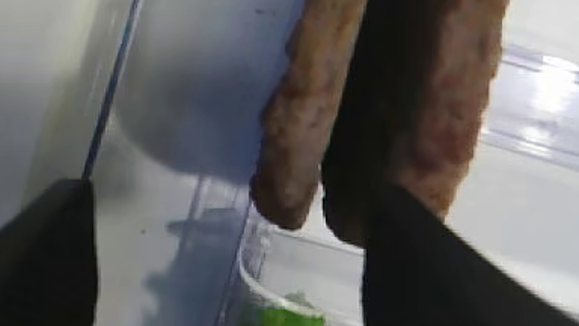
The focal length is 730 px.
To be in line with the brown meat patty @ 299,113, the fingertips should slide 1.3 cm right.
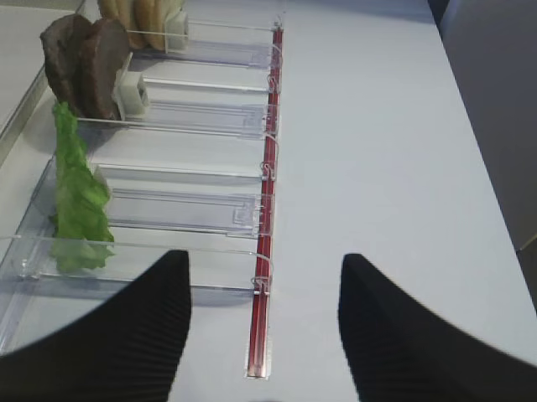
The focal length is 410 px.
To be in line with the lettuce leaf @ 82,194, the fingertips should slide 11.3 cm left.
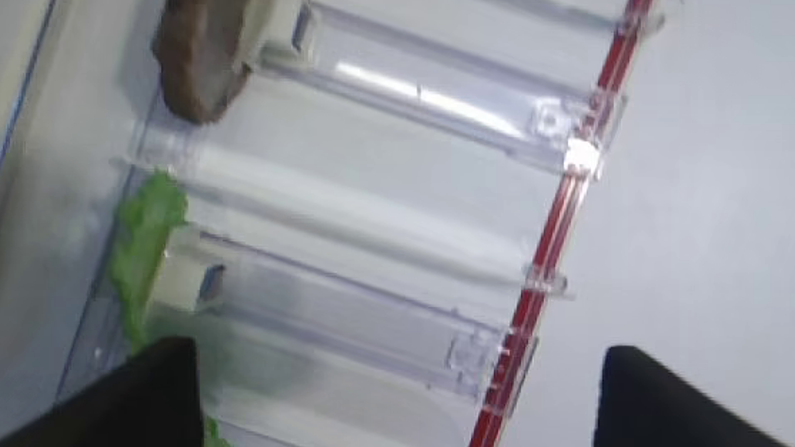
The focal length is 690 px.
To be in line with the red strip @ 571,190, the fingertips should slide 7.2 cm right.
